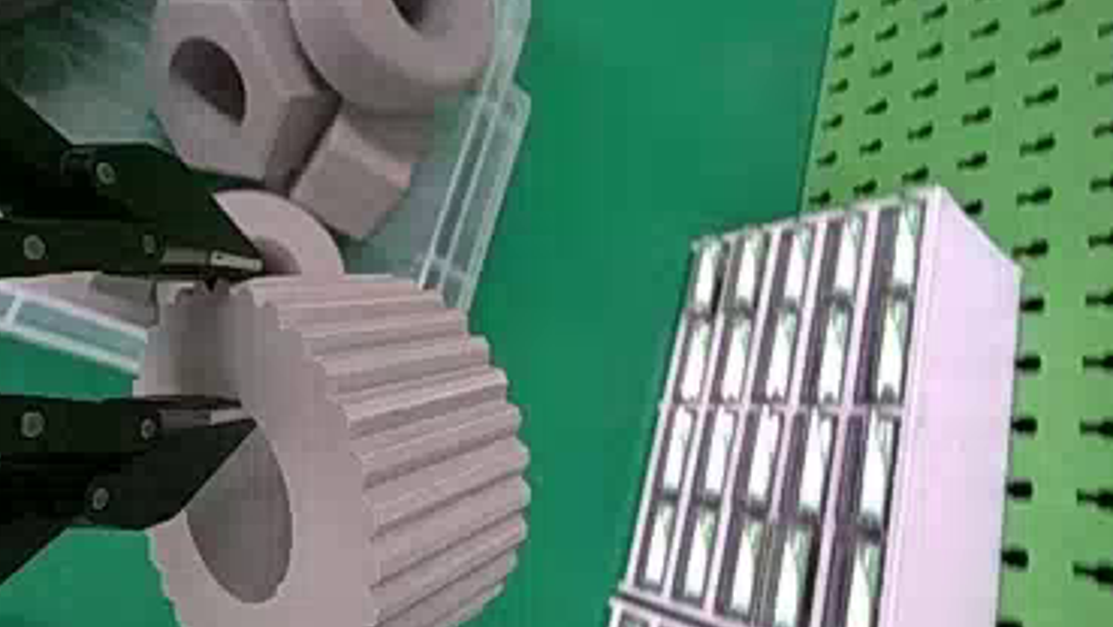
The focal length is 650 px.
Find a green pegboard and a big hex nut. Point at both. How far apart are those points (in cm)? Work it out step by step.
Green pegboard: at (987, 88), depth ≈ 61.2 cm
Big hex nut: at (245, 103), depth ≈ 33.0 cm
Difference in the image plane ≈ 59.5 cm
Depth difference = 61.2 − 33.0 = 28.2 cm
Total distance = √(difference in the image plane² + depth difference²) = √(59.5² + 28.2²) = 65.8 cm
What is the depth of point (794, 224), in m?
0.545
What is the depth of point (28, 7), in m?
0.324
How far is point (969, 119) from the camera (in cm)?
62.0
